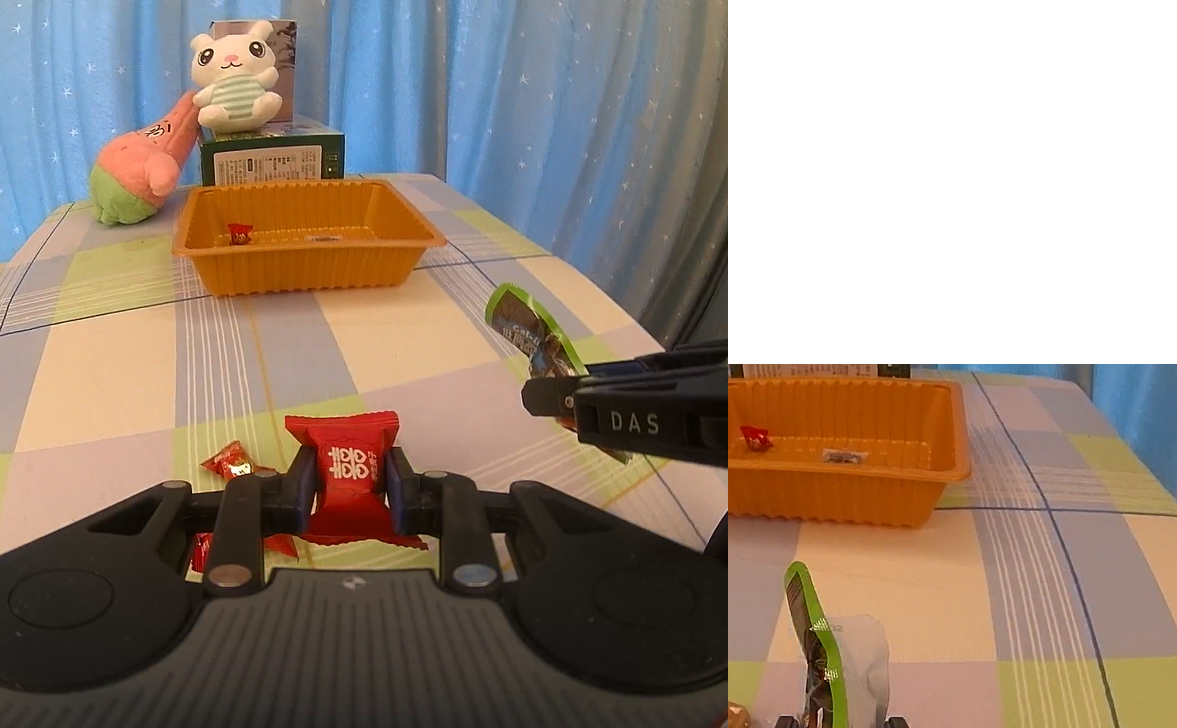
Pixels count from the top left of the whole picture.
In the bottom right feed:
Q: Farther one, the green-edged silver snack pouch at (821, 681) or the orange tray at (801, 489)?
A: The orange tray
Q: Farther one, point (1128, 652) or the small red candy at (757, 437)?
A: The small red candy at (757, 437)
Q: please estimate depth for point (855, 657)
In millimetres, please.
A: ~132 mm
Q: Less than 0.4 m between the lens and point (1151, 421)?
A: No
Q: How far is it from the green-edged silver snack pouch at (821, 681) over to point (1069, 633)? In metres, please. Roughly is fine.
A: ~0.25 m
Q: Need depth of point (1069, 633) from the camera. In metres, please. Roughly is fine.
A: ~0.35 m
